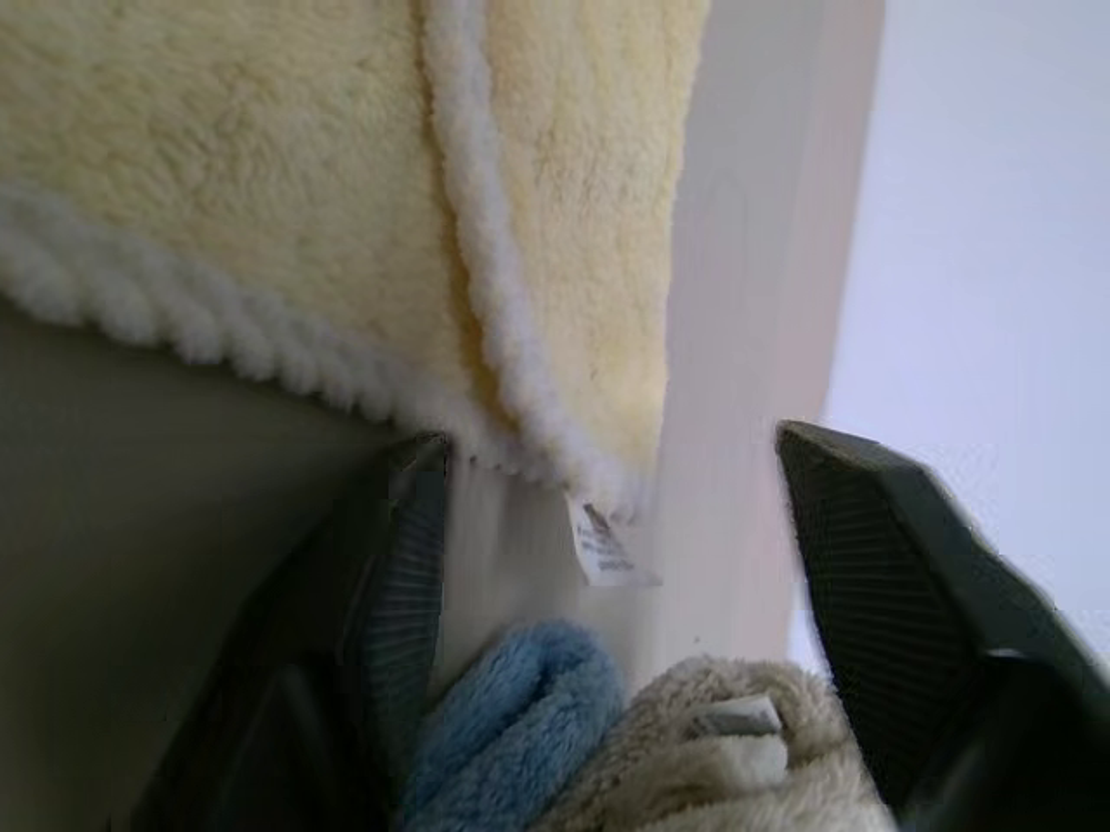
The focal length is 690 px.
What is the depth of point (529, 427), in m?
0.111
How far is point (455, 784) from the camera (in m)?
0.088
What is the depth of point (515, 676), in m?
0.103
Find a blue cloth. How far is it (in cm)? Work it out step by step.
Pixel: (512, 711)
Endpoints: (448, 693), (560, 792)
Apparent size = sqrt((560 - 448)^2 + (792 - 693)^2) = 149 px
Actual size ≈ 2.0 cm
Depth = focal length * actual size / apparent size = 690 * 2.0 / 149 = 9.3 cm
